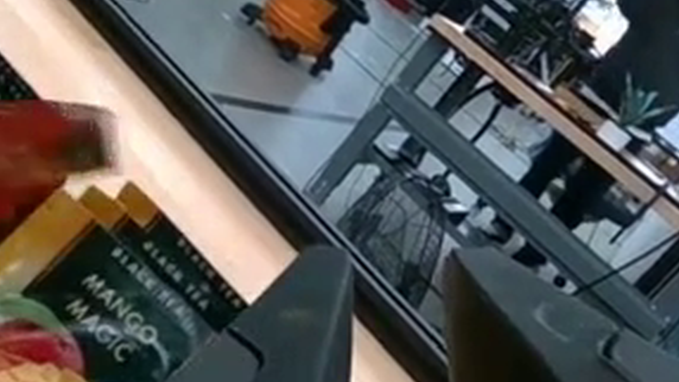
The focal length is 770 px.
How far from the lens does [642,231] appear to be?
8.859 feet

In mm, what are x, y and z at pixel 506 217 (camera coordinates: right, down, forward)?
(566, 84, 2625)

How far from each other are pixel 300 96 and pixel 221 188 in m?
3.307

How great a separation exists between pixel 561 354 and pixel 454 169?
8.841 ft

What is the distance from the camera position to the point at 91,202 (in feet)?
0.652

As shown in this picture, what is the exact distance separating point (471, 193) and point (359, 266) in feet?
8.224

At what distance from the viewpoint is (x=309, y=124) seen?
11.475 feet

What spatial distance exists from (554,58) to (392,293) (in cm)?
287.1

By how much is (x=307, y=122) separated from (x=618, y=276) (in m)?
1.587

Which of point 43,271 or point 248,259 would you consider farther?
point 248,259

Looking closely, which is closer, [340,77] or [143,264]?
[143,264]

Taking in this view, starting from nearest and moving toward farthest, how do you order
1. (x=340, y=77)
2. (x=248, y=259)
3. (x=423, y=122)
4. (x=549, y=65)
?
(x=248, y=259) < (x=423, y=122) < (x=549, y=65) < (x=340, y=77)

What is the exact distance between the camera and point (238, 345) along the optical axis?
7.3cm

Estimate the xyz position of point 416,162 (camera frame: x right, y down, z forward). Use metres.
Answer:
(0.296, -0.114, 2.966)

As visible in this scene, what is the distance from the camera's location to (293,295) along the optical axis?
8.5 cm

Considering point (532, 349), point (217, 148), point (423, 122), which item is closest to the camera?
point (532, 349)

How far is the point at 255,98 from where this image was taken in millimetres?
3291

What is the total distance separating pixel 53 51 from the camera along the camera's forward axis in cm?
43.6

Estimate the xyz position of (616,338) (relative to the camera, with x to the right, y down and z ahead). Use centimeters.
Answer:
(2.6, 1.4, 7.5)

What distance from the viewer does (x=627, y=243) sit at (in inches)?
107.19

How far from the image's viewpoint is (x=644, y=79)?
8.361ft

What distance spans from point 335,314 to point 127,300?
0.124 meters

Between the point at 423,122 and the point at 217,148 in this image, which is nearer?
the point at 217,148
